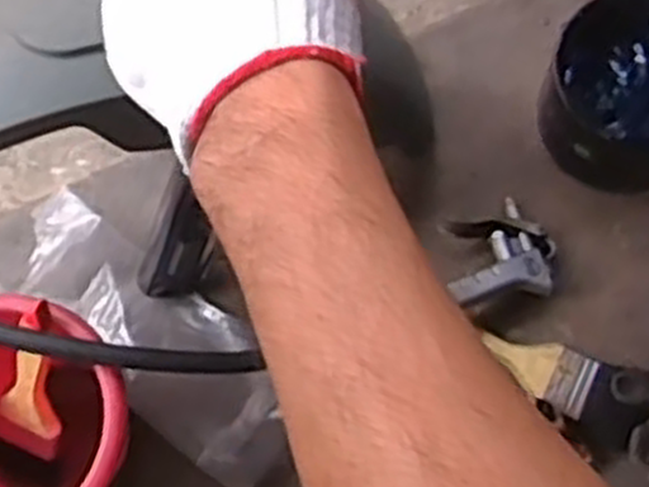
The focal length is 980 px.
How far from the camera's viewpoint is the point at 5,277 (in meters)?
0.74

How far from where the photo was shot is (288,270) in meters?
0.27

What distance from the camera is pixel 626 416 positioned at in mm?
685

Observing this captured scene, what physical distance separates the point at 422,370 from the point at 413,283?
0.087 feet

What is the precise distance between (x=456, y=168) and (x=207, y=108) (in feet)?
1.50

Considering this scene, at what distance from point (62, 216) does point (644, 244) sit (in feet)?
1.41

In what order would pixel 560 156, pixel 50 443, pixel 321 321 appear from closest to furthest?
pixel 321 321 < pixel 50 443 < pixel 560 156

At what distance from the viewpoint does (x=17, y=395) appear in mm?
635

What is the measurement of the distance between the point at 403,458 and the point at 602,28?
544mm

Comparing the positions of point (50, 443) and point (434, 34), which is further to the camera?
point (434, 34)

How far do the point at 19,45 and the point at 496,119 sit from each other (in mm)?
376

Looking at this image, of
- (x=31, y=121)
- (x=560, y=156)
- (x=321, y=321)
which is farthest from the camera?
(x=560, y=156)

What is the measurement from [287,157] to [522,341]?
1.519ft

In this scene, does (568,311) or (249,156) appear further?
(568,311)

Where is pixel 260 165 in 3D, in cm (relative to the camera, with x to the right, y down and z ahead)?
(-1.8, -2.2, 27.9)

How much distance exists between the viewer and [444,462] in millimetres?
226

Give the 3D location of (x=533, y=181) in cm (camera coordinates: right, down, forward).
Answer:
(15.9, -4.7, 73.3)

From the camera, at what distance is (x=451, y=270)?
717 mm

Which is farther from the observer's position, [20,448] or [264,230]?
[20,448]

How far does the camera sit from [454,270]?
2.355 ft

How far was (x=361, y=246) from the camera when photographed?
25.7 cm

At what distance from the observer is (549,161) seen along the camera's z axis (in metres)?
0.74

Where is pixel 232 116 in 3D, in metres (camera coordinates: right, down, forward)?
(-0.027, -0.038, 0.292)
